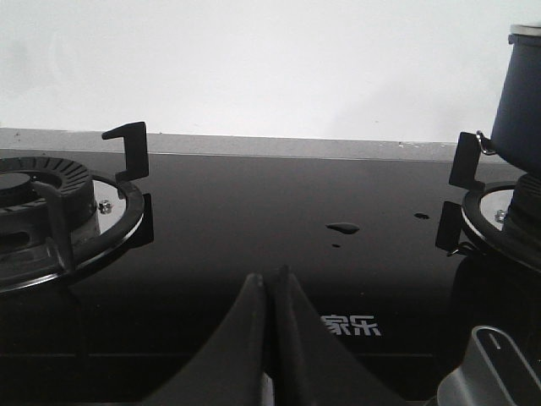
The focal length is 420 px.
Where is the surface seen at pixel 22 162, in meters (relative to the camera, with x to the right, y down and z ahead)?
(-0.200, -0.019, 0.339)

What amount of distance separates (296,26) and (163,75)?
0.569 ft

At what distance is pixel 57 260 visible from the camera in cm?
25.8

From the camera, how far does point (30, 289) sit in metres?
0.247

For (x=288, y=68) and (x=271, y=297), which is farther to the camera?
(x=288, y=68)

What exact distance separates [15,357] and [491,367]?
8.22 inches

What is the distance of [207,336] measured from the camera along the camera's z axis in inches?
8.53

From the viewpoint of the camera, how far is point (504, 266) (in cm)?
29.3

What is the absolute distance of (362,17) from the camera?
1.639ft

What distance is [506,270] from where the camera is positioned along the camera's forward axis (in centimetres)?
28.9

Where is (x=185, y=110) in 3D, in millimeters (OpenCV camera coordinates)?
(-110, -98, 539)

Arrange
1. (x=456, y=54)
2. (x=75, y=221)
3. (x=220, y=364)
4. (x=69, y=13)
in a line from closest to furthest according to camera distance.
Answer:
(x=220, y=364) → (x=75, y=221) → (x=69, y=13) → (x=456, y=54)

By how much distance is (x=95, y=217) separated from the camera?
12.21 inches

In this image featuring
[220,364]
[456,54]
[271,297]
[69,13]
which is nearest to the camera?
[220,364]

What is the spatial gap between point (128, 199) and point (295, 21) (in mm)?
299

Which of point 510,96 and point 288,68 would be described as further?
point 288,68

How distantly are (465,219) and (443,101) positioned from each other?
0.249m

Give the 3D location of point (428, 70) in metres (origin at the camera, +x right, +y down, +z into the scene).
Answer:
(0.198, -0.145, 0.527)

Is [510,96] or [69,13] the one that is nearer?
[510,96]

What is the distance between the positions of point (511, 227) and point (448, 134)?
0.867 feet

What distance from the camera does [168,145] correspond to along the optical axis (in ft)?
1.674

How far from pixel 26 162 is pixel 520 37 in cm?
37.6

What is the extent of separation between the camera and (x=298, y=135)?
1.832 feet
